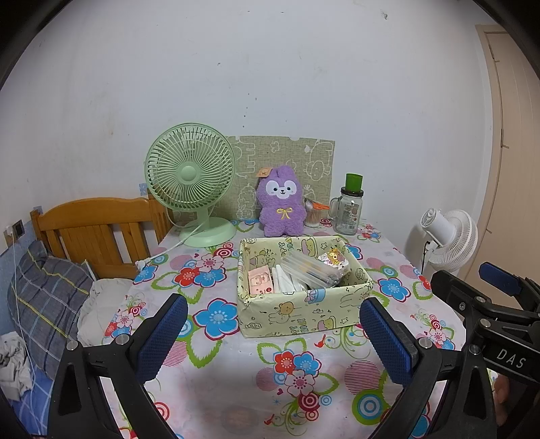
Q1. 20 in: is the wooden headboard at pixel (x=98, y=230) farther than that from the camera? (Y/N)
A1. Y

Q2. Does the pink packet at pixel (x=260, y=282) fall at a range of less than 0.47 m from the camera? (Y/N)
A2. Y

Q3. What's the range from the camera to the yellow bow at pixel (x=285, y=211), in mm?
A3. 583 mm

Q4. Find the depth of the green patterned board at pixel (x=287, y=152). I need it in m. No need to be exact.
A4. 0.63 m

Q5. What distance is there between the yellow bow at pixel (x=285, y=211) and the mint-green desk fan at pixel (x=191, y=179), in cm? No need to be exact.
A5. 28 cm

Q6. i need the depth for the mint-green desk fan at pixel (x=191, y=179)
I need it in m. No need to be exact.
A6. 0.42 m

